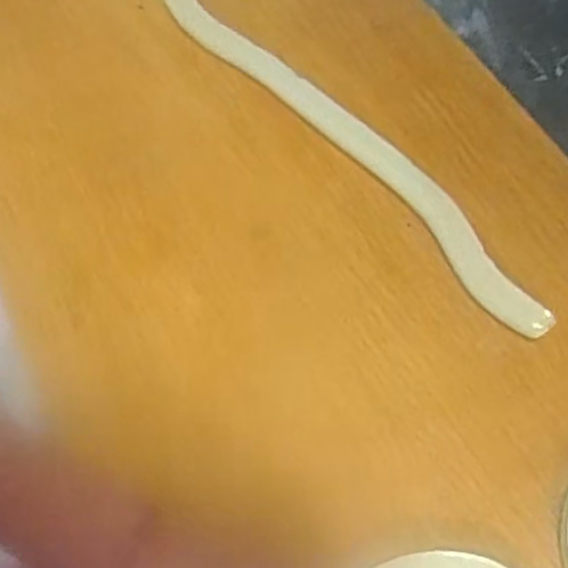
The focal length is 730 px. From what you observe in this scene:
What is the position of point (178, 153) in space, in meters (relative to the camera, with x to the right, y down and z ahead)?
(-0.085, -0.106, 0.601)

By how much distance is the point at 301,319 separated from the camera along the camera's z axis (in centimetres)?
51.3

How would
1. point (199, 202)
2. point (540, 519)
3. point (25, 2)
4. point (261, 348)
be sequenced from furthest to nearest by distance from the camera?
point (25, 2), point (199, 202), point (261, 348), point (540, 519)

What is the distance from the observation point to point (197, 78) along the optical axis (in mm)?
620

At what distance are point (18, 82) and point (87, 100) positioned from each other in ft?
0.192

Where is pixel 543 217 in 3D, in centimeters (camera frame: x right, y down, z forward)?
(19.6, -5.0, 54.4)

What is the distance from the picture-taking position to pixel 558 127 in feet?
1.899

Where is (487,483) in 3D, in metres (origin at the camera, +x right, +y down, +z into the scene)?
(0.128, 0.125, 0.450)

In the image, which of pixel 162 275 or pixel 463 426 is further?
pixel 162 275

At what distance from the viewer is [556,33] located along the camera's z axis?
1.994 feet

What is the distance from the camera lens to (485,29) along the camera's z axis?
2.034 feet

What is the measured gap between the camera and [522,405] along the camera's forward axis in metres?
0.474

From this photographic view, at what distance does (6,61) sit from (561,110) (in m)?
0.461

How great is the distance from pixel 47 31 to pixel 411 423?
0.455 m

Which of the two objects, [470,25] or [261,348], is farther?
[470,25]

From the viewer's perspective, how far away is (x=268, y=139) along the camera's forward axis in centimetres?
58.9

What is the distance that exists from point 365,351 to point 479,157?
0.617 feet

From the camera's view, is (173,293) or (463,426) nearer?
(463,426)

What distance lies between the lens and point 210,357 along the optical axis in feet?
1.646

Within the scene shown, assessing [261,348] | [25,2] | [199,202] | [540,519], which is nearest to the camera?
[540,519]

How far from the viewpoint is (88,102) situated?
617 mm

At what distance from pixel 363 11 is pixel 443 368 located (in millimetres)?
344

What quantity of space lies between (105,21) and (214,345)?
12.73 inches
